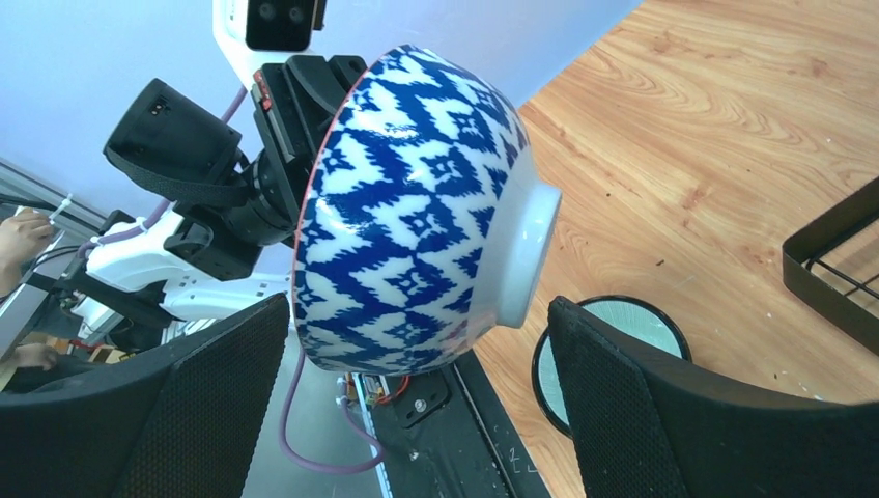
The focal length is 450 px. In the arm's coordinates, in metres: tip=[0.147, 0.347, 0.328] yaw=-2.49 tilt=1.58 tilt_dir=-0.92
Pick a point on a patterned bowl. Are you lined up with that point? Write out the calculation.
Patterned bowl: pixel (431, 210)
Spot straight below the gripper: (643, 490)
Offset right in the picture ≈ 0.031 m (as if seen from straight overhead; perspective puts the point's pixel left of the landing spot)
Offset up in the picture ≈ -0.005 m (as if seen from straight overhead; perspective puts the point's pixel above the landing spot)
Picture right, in the arm's axes = (cos(yaw), sin(yaw)) = (cos(-2.49), sin(-2.49)) = (-0.795, -0.606)
Picture up, in the arm's axes = (-sin(yaw), cos(yaw)) = (0.606, -0.795)
Move = offset right · picture right + offset up · picture up = 0.031 · (-0.795, -0.606) + (-0.005) · (0.606, -0.795) = (-0.028, -0.015) m
Target = tip + move = (0.147, 0.347) + (-0.028, -0.015) = (0.119, 0.332) m
Distance to move = √((-0.028)² + (-0.015)²) = 0.032 m
Lined up (within 0.02 m)? 0.032 ≥ 0.02, so no
